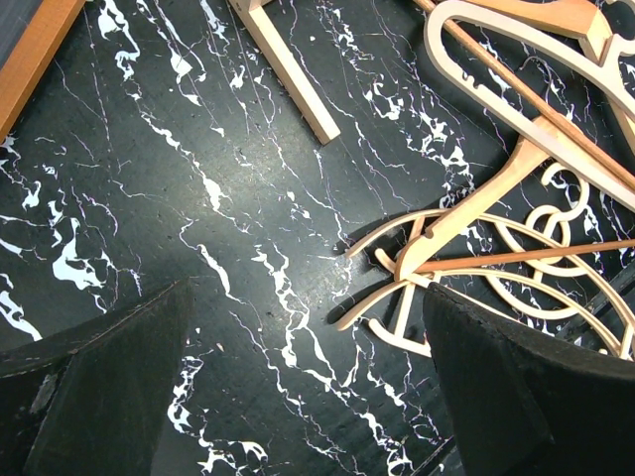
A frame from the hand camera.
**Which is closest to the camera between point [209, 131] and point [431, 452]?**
Point [209, 131]

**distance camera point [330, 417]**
14.6 inches

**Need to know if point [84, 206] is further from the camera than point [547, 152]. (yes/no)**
No

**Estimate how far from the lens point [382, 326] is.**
15.0 inches

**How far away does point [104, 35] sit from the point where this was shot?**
12.2 inches

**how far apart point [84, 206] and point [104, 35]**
5.5 inches

